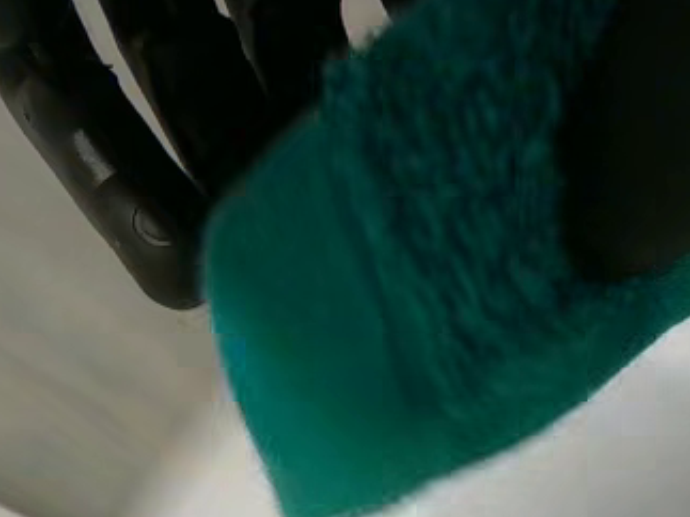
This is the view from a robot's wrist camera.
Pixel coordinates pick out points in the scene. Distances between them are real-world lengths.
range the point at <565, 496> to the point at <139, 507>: 41.0 centimetres.
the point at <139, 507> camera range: 61.0 centimetres.
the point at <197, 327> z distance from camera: 59.0 centimetres.
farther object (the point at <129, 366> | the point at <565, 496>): The point at <129, 366>.
